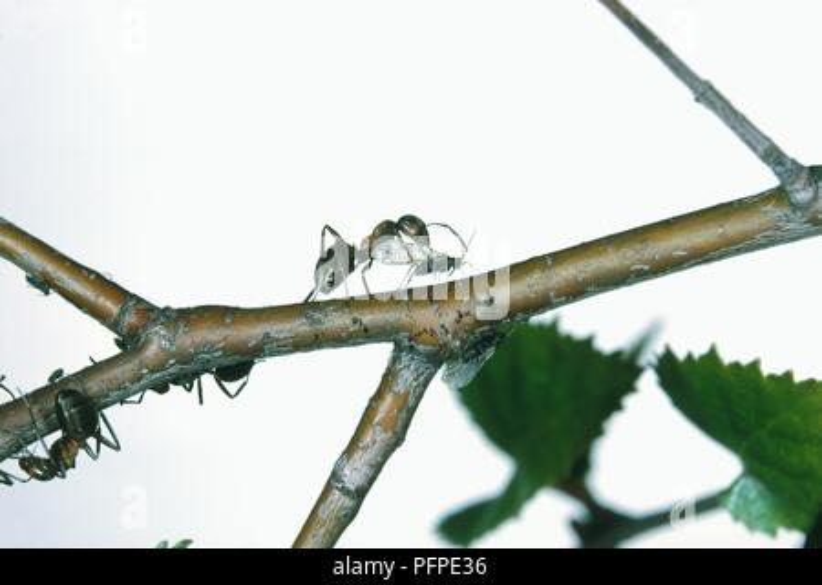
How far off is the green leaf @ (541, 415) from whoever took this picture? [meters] I'd estimate 0.138 m.
